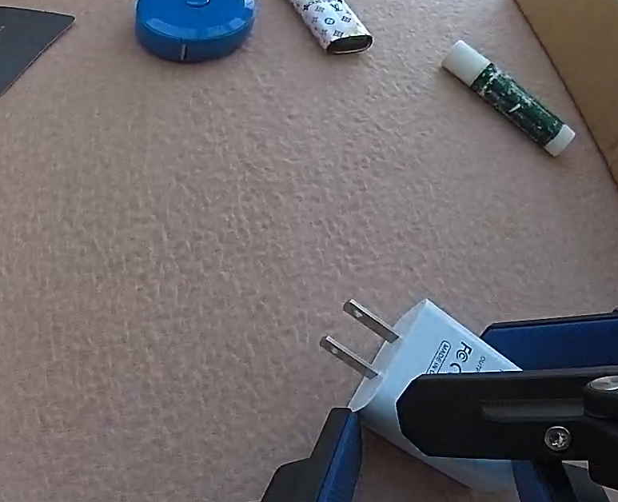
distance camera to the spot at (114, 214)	14.4 cm
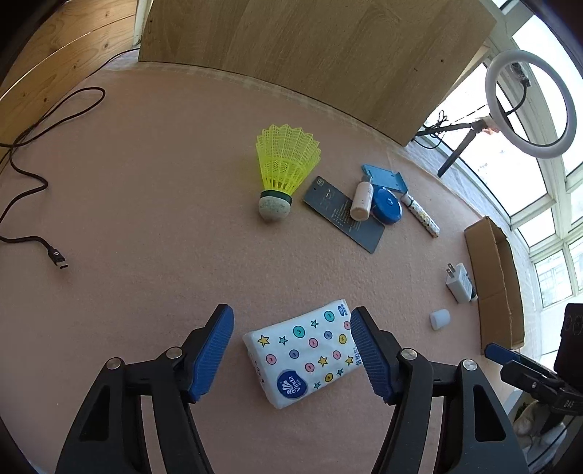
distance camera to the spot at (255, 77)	29.1 cm
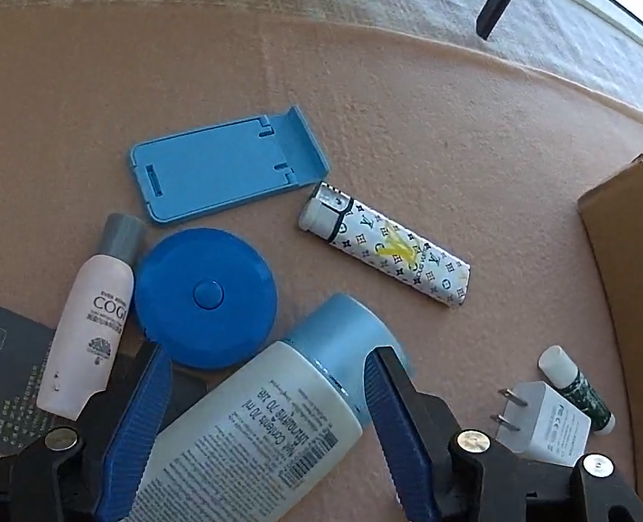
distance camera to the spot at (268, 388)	13.2 cm
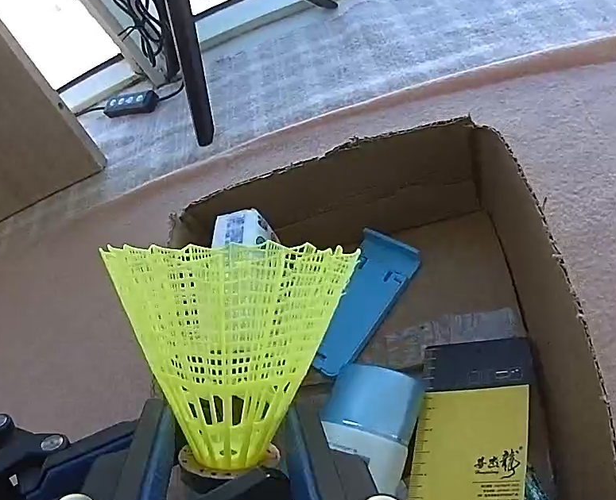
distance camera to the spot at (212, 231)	25.9 cm
